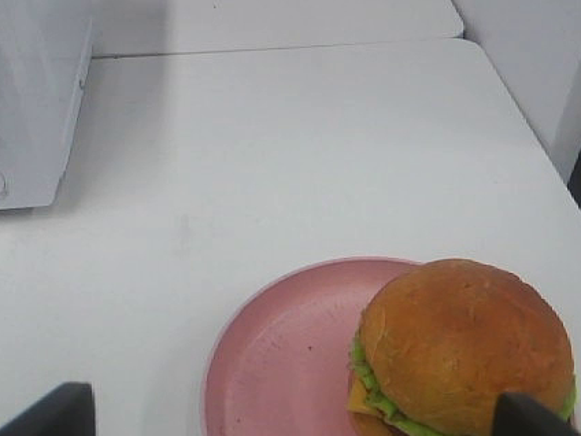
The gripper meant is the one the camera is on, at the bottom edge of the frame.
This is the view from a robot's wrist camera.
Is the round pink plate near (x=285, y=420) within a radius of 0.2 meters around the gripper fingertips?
No.
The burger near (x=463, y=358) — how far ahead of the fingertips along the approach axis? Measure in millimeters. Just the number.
181
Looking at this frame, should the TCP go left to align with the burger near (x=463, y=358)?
No.
